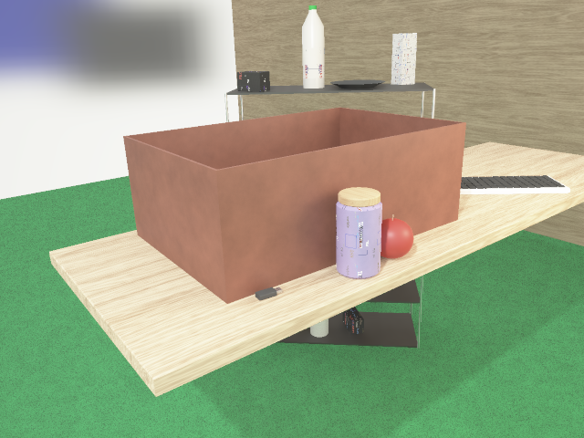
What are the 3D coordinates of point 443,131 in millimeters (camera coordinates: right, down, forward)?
(311, -179, 1019)

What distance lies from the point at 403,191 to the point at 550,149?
8.902 ft

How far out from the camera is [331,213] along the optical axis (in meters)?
0.89

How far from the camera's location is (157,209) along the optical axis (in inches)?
37.87

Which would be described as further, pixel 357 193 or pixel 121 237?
pixel 121 237

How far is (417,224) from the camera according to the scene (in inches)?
41.12

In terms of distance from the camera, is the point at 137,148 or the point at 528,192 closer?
the point at 137,148

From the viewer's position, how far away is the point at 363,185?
3.011 ft

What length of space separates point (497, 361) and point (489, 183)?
43.23 inches

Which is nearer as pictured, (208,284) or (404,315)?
(208,284)

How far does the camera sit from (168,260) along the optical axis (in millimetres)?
967

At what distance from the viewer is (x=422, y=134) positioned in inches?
38.59

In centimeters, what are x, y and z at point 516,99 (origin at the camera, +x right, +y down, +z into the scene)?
(150.6, -80.6, 334.2)

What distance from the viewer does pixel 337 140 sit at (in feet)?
4.53

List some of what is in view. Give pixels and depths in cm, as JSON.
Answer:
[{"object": "jar", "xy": [359, 233], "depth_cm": 83.0}]

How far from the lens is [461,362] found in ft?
6.93

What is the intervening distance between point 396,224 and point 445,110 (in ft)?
10.32

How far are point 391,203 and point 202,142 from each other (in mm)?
453
